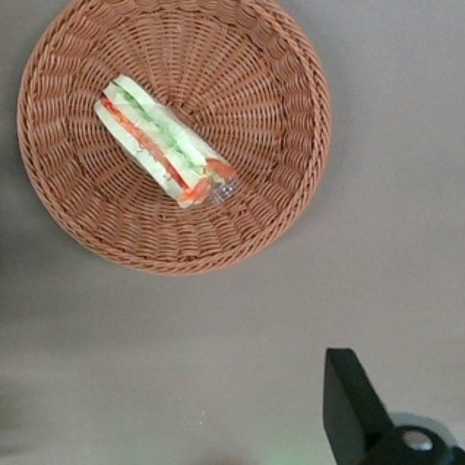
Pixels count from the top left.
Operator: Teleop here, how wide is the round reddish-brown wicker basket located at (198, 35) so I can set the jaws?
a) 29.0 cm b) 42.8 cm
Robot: a
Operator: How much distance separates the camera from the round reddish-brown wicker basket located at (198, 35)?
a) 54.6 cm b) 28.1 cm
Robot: a
